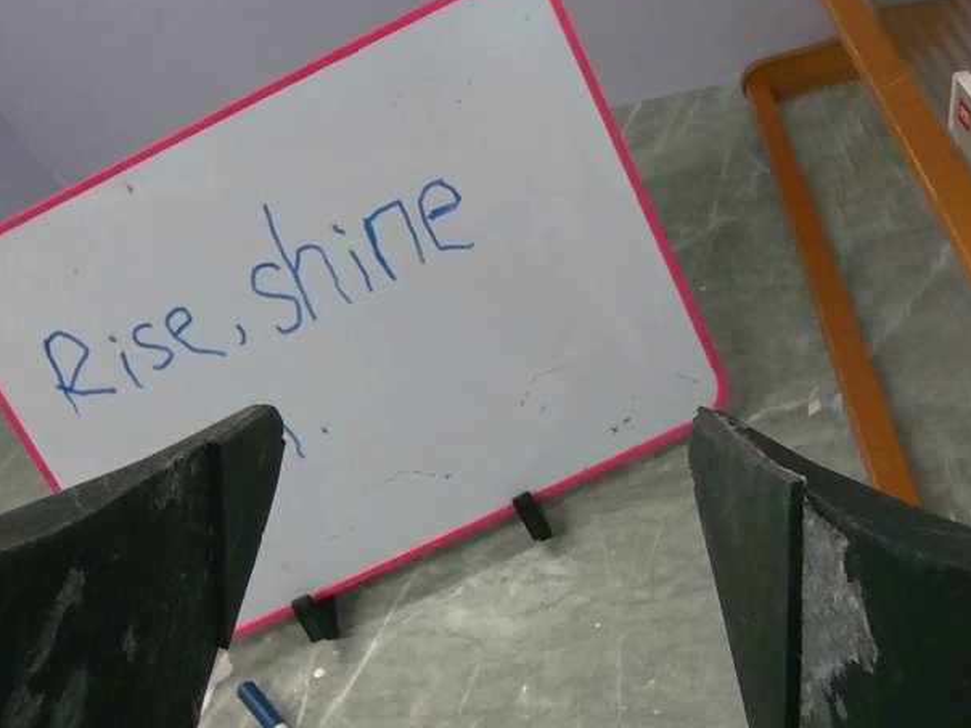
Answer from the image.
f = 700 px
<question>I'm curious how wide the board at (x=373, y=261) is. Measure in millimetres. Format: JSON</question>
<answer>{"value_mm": 295}</answer>
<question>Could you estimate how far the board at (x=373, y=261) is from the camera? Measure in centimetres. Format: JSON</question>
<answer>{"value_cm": 42.0}</answer>
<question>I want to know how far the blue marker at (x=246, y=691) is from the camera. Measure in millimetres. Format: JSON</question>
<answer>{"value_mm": 448}</answer>
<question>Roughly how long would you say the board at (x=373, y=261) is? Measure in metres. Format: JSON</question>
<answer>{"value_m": 0.414}</answer>
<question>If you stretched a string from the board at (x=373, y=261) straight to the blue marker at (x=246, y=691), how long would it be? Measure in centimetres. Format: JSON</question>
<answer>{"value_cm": 29.0}</answer>
